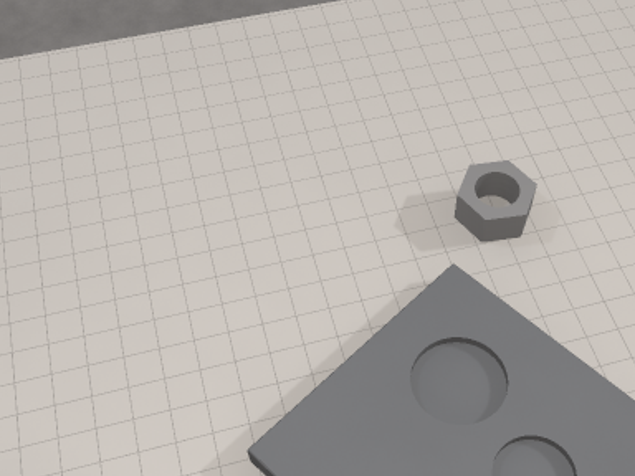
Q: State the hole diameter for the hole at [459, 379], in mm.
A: 31 millimeters.
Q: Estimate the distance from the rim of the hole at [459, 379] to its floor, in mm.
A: 3 millimeters.
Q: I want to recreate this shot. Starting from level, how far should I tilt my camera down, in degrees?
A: 54°.
